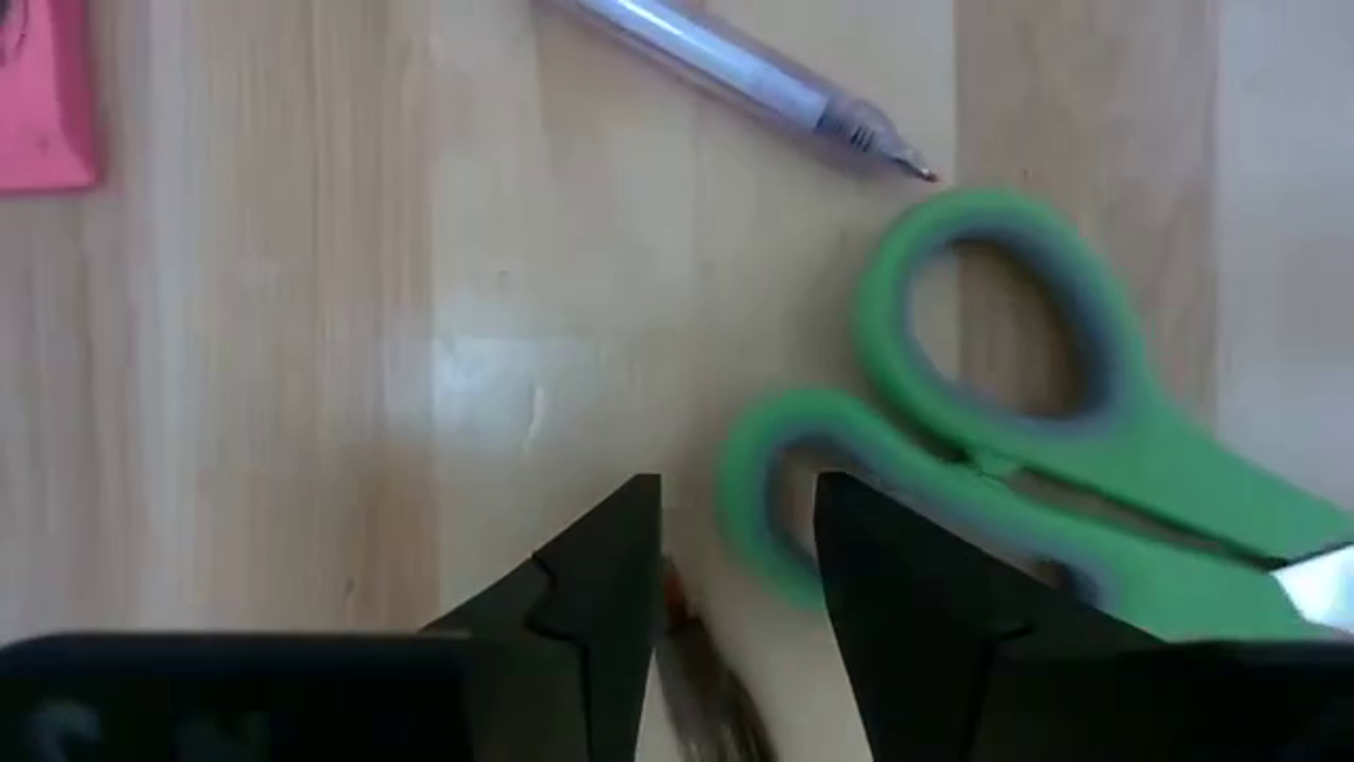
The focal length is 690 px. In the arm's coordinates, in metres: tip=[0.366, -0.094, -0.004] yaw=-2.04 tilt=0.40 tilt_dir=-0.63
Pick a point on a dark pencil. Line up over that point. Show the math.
Dark pencil: pixel (699, 657)
Where the gripper would land: (745, 506)
Error right in the picture ≈ -0.007 m
Error up in the picture ≈ -0.025 m
Picture right, in the arm's axes = (cos(yaw), sin(yaw)) = (cos(-2.04), sin(-2.04)) = (-0.452, -0.892)
Picture up, in the arm's axes = (-sin(yaw), cos(yaw)) = (0.892, -0.452)
Move = error right × picture right + error up × picture up = -0.007 × (-0.452, -0.892) + (-0.025) × (0.892, -0.452) = (-0.019, 0.018) m
New position = tip + move = (0.366, -0.094) + (-0.019, 0.018) = (0.347, -0.076) m
Length of the move = √((-0.019)² + 0.018²) = 0.026 m
Lined up before moving (within 0.02 m)? 0.026 ≥ 0.02, so no
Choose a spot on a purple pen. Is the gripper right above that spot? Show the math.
Purple pen: pixel (720, 62)
Where the gripper would land: (745, 506)
Error right in the picture ≈ -0.004 m
Error up in the picture ≈ 0.070 m
Picture right, in the arm's axes = (cos(yaw), sin(yaw)) = (cos(-2.04), sin(-2.04)) = (-0.452, -0.892)
Picture up, in the arm's axes = (-sin(yaw), cos(yaw)) = (0.892, -0.452)
Move = error right × picture right + error up × picture up = -0.004 × (-0.452, -0.892) + 0.070 × (0.892, -0.452) = (0.064, -0.028) m
New position = tip + move = (0.366, -0.094) + (0.064, -0.028) = (0.430, -0.122) m
Length of the move = √(0.064² + (-0.028)²) = 0.070 m
Lined up (within 0.02 m)? 0.070 ≥ 0.02, so no
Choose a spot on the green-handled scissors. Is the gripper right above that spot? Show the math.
Green-handled scissors: pixel (995, 424)
Where the gripper would land: (745, 506)
Error right in the picture ≈ 0.038 m
Error up in the picture ≈ 0.013 m
Picture right, in the arm's axes = (cos(yaw), sin(yaw)) = (cos(-2.04), sin(-2.04)) = (-0.452, -0.892)
Picture up, in the arm's axes = (-sin(yaw), cos(yaw)) = (0.892, -0.452)
Move = error right × picture right + error up × picture up = 0.038 × (-0.452, -0.892) + 0.013 × (0.892, -0.452) = (-0.006, -0.040) m
New position = tip + move = (0.366, -0.094) + (-0.006, -0.040) = (0.360, -0.134) m
Length of the move = √((-0.006)² + (-0.040)²) = 0.040 m
Lined up (within 0.02 m)? 0.040 ≥ 0.02, so no
